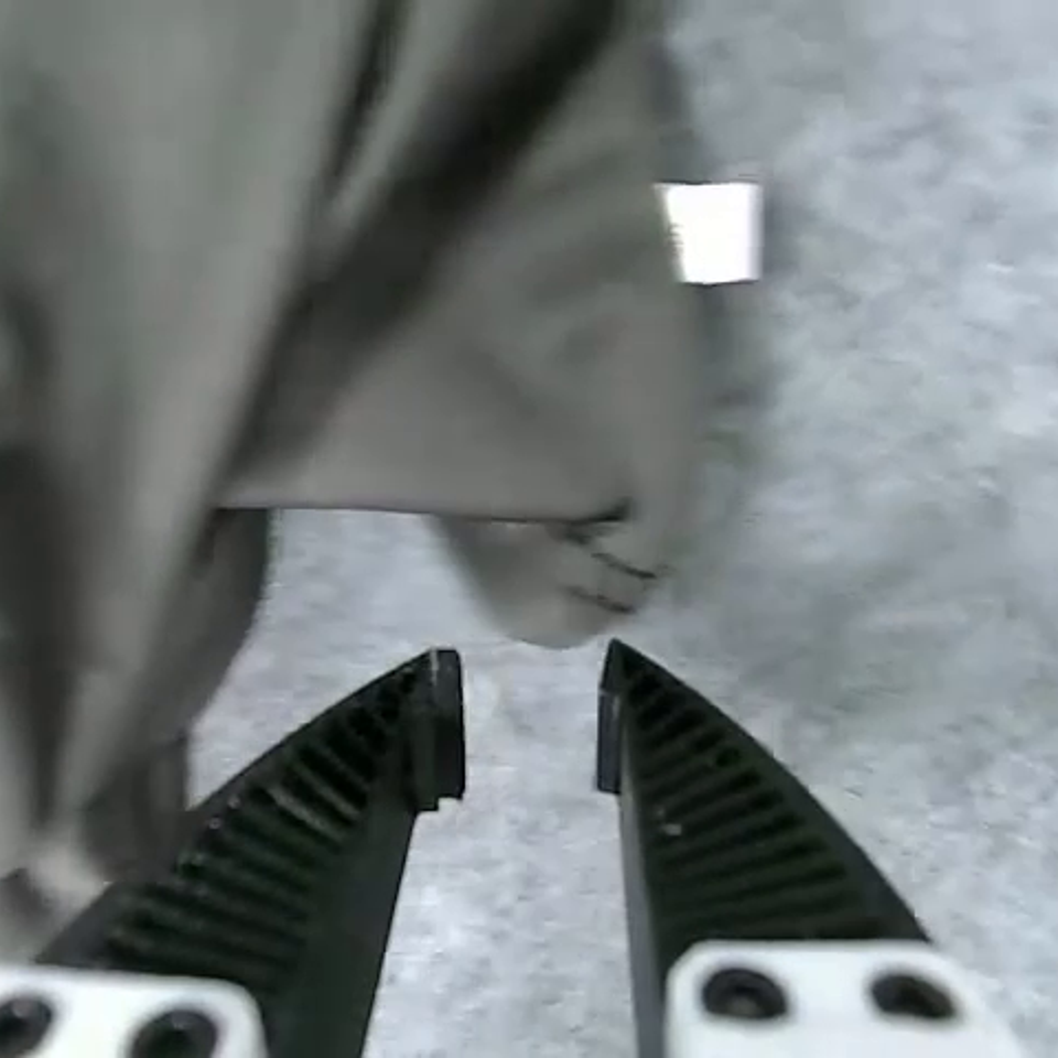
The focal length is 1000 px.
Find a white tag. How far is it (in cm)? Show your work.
Location: (710, 234)
Endpoints: (711, 179), (717, 284)
Size in pixels = √((717 − 711)² + (284 − 179)²) = 105 px
True size ≈ 1.7 cm
Depth = focal length × true size / size in pixels = 1000 × 1.7 / 105 = 16.2 cm
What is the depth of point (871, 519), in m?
0.170
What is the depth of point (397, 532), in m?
0.175
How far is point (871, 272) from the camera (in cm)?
16.3
